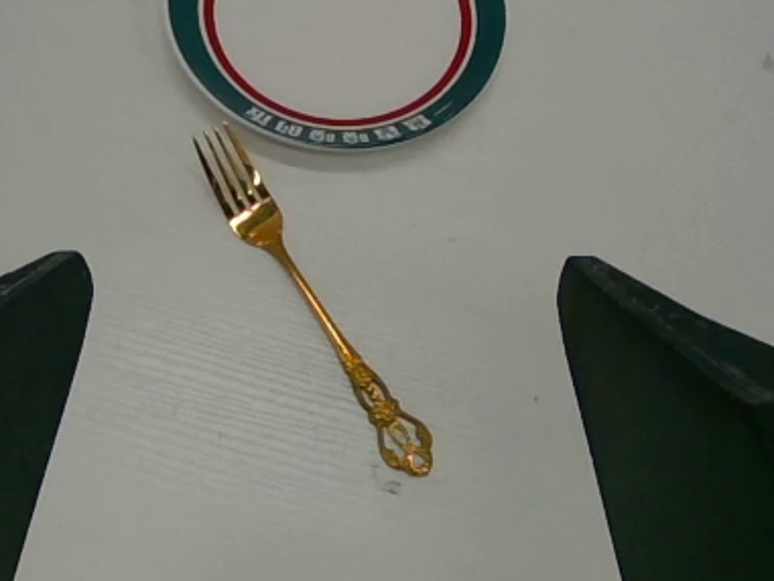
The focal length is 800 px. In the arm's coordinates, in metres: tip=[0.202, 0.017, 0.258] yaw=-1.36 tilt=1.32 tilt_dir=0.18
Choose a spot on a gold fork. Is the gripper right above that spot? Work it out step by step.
Gold fork: at (250, 208)
Spot straight below the gripper: (280, 439)
Gap right in the image ≈ -0.020 m
Gap up in the image ≈ 0.116 m
Image right, in the arm's axes = (cos(yaw), sin(yaw)) = (cos(-1.36), sin(-1.36)) = (0.209, -0.978)
Image up, in the arm's axes = (-sin(yaw), cos(yaw)) = (0.978, 0.209)
Move = gap right × image right + gap up × image up = -0.020 × (0.209, -0.978) + 0.116 × (0.978, 0.209) = (0.109, 0.044) m
Goal = tip + move = (0.202, 0.017) + (0.109, 0.044) = (0.311, 0.061) m
Distance to move = √(0.109² + 0.044²) = 0.118 m
Lined up (within 0.02 m)? 0.118 ≥ 0.02, so no
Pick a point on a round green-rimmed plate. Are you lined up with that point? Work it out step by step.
Round green-rimmed plate: at (336, 5)
Spot straight below the gripper: (280, 439)
Gap right in the image ≈ 0.023 m
Gap up in the image ≈ 0.251 m
Image right, in the arm's axes = (cos(yaw), sin(yaw)) = (cos(-1.36), sin(-1.36)) = (0.209, -0.978)
Image up, in the arm's axes = (-sin(yaw), cos(yaw)) = (0.978, 0.209)
Move = gap right × image right + gap up × image up = 0.023 × (0.209, -0.978) + 0.251 × (0.978, 0.209) = (0.250, 0.030) m
Goal = tip + move = (0.202, 0.017) + (0.250, 0.030) = (0.452, 0.047) m
Distance to move = √(0.250² + 0.030²) = 0.252 m
Lined up (within 0.02 m)? 0.252 ≥ 0.02, so no
